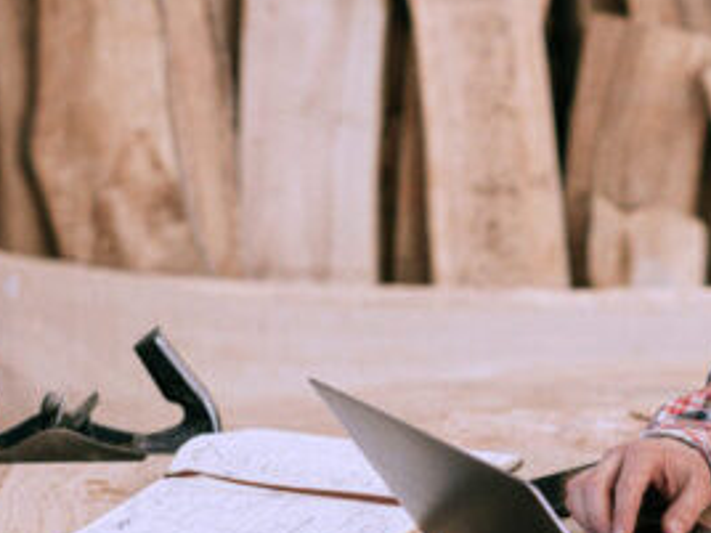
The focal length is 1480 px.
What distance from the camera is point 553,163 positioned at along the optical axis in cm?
333

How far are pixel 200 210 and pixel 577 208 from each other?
2.82ft

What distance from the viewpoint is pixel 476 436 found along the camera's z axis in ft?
6.72

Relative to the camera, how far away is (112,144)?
3315 mm

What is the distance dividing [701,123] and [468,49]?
0.56 metres

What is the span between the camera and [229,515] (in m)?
1.66

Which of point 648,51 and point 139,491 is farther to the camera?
point 648,51

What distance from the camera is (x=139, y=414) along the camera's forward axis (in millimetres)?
3034

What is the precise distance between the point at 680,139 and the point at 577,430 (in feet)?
4.72

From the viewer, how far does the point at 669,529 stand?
161 cm

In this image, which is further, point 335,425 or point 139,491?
point 335,425

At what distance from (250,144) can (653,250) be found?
94 centimetres

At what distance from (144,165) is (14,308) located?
42 centimetres

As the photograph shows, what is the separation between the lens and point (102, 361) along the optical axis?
316 centimetres

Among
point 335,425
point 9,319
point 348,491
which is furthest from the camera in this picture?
point 9,319

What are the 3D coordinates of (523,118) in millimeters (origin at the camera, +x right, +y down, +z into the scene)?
(377, -333, 3292)

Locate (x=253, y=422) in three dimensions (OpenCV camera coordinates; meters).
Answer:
(-0.19, 0.30, 2.86)

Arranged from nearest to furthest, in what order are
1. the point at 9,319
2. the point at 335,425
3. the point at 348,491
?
the point at 348,491 < the point at 335,425 < the point at 9,319

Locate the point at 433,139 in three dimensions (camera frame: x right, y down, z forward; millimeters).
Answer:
(175, -284, 3301)

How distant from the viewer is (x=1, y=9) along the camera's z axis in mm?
3400

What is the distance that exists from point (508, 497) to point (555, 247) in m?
2.13

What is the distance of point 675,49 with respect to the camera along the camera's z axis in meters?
3.26
